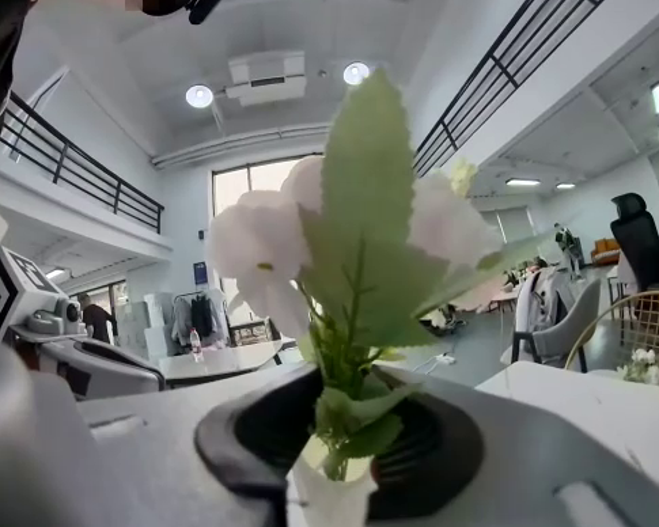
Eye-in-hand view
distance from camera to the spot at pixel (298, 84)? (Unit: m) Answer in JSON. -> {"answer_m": 3.32}
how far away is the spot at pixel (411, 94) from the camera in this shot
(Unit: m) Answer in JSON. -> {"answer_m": 3.59}
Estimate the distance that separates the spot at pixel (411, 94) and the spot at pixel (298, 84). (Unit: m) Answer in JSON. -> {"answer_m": 2.47}
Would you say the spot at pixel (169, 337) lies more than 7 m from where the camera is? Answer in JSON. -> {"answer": false}
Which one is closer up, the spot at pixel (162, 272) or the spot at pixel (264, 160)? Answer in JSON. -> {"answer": "spot at pixel (162, 272)"}
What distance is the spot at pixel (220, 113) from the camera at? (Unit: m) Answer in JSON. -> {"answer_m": 3.63}
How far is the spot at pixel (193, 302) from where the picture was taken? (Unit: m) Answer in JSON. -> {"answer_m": 3.60}
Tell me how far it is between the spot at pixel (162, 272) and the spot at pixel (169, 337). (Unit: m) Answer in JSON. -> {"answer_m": 1.42}
